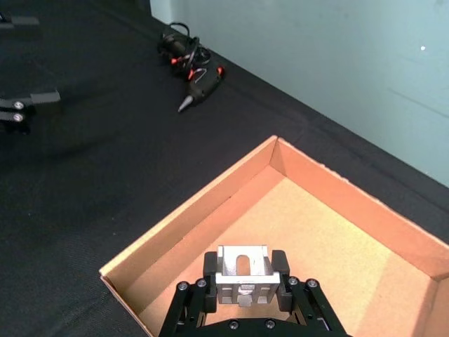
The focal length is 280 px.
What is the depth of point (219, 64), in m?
0.40
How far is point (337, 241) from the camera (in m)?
0.26
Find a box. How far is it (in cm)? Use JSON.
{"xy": [381, 269], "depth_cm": 24.1}
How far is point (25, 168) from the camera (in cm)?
27.0
